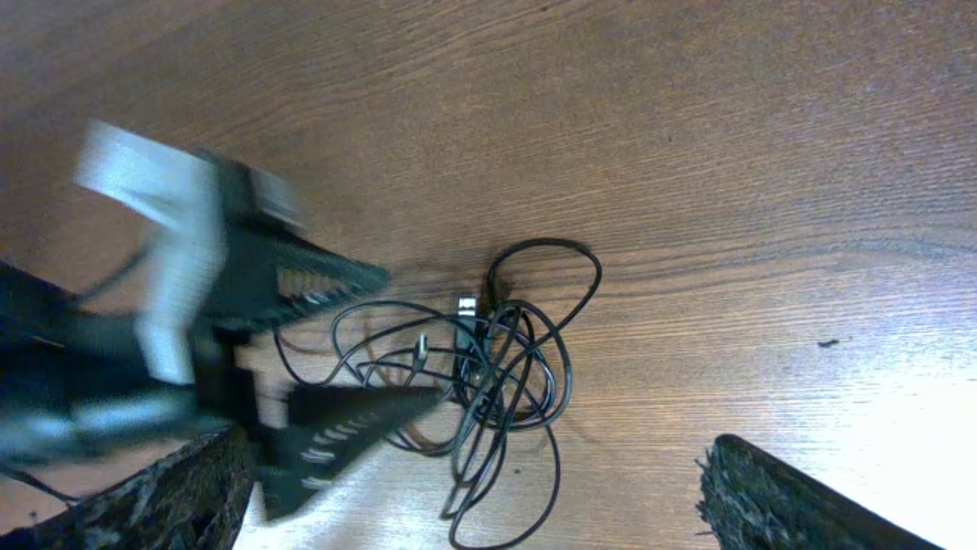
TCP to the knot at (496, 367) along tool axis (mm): 223
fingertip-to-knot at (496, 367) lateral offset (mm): right: 8
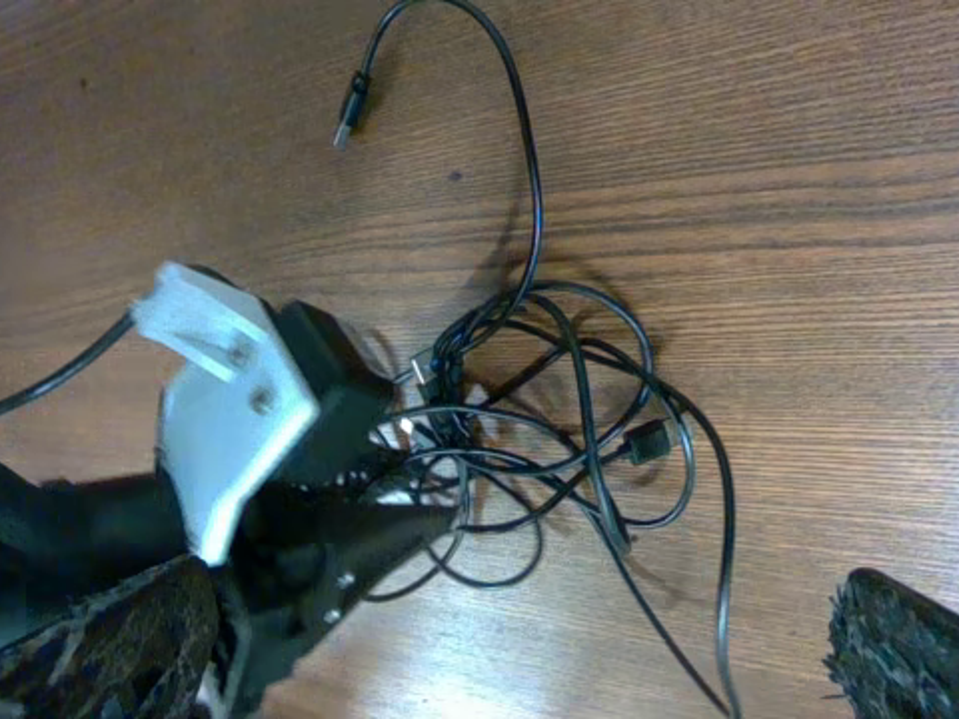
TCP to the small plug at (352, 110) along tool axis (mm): 245
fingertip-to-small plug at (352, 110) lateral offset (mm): left: 84
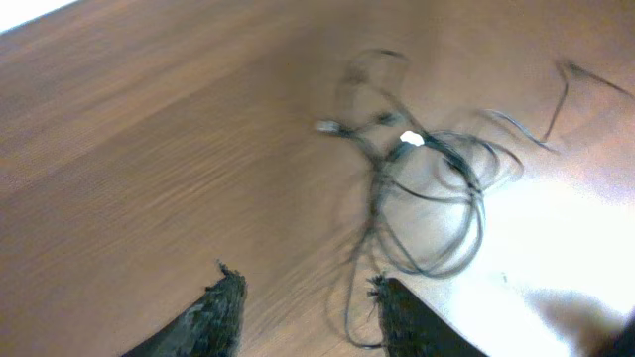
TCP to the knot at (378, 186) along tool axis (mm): 283
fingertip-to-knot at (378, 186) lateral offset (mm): right: 74
